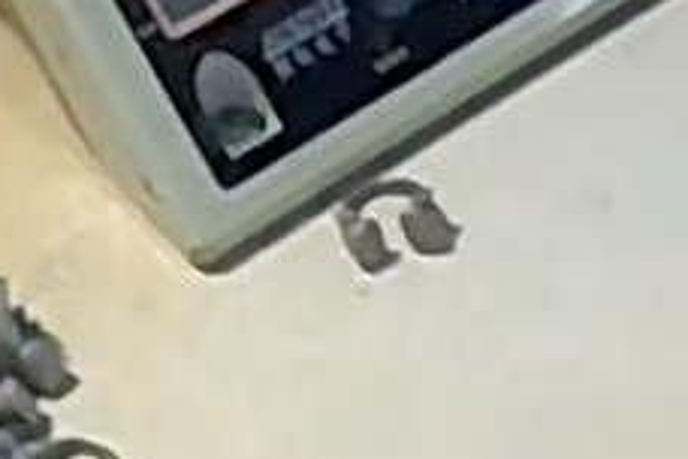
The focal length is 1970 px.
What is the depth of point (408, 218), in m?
0.481
